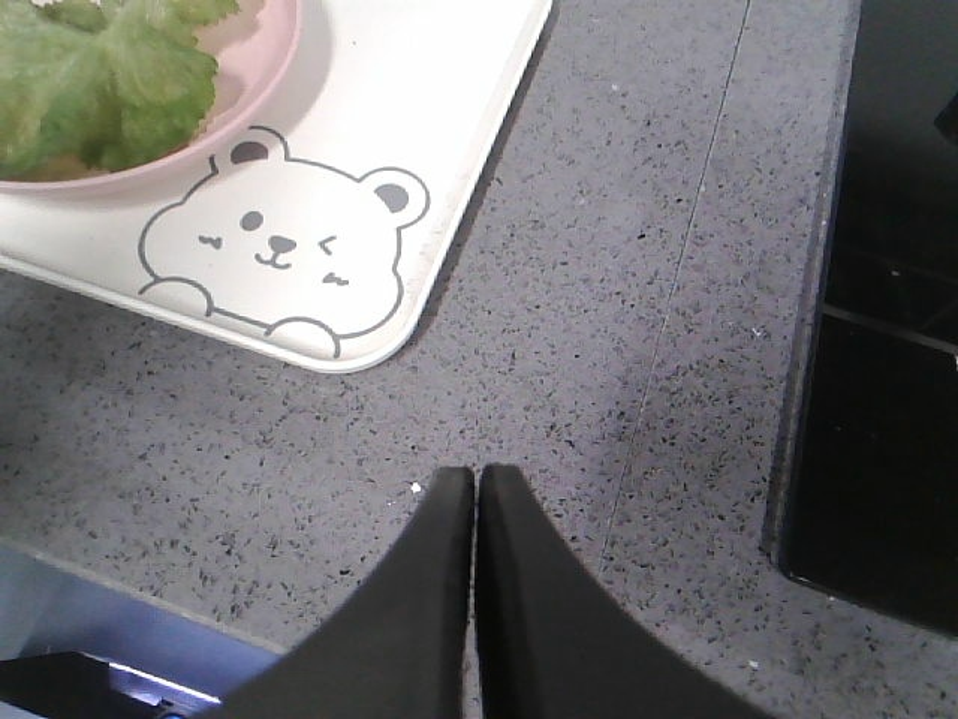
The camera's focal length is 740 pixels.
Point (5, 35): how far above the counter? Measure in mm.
30
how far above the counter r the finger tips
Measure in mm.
146
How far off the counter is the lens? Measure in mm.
266
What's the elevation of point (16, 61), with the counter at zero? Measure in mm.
26
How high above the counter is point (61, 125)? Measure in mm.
28
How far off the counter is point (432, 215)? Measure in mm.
0
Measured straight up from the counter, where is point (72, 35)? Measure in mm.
32
